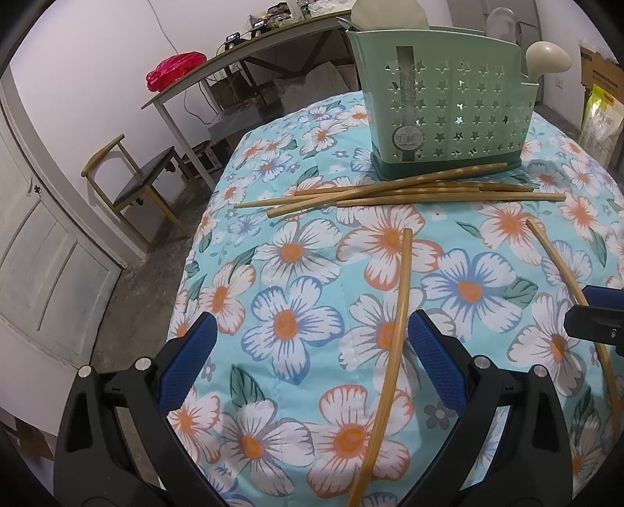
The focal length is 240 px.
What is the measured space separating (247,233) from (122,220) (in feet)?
4.301

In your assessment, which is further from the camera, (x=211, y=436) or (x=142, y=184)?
(x=142, y=184)

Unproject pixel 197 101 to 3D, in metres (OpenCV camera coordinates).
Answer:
(-0.921, -1.165, 1.488)

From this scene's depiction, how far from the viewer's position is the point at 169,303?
924 millimetres

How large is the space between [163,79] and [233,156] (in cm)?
81.8

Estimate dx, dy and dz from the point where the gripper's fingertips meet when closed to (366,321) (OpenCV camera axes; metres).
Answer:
(0.032, 0.010, 0.008)

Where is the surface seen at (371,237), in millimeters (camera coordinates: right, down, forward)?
(43, -8, 174)

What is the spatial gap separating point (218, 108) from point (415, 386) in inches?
70.15

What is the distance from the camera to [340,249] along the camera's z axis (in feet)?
0.578

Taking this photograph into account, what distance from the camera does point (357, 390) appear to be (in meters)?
0.115

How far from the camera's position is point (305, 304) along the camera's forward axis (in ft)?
0.517

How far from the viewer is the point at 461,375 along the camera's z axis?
0.061 meters

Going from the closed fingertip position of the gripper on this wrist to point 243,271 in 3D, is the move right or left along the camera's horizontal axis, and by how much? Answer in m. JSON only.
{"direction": "left", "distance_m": 0.055}

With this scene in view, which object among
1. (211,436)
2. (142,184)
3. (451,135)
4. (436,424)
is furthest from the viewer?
(142,184)

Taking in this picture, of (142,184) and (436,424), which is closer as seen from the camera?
(436,424)

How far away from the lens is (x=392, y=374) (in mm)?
113

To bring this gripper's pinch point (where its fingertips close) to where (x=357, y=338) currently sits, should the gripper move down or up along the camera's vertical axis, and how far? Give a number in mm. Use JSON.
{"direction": "down", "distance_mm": 19}

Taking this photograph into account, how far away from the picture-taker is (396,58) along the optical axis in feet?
0.384

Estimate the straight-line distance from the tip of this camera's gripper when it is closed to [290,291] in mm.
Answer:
41

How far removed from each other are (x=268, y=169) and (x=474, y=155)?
24.3cm

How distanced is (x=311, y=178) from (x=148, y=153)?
5.399 feet

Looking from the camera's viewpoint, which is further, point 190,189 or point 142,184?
point 190,189

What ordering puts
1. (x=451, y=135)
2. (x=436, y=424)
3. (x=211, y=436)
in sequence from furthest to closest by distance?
(x=451, y=135)
(x=211, y=436)
(x=436, y=424)

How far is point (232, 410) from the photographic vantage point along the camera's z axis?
12.4 cm

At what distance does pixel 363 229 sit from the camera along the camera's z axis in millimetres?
179

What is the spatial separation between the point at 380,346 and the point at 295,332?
2.12 inches

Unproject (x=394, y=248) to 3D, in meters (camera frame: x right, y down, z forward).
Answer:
(0.058, 0.000, 0.164)
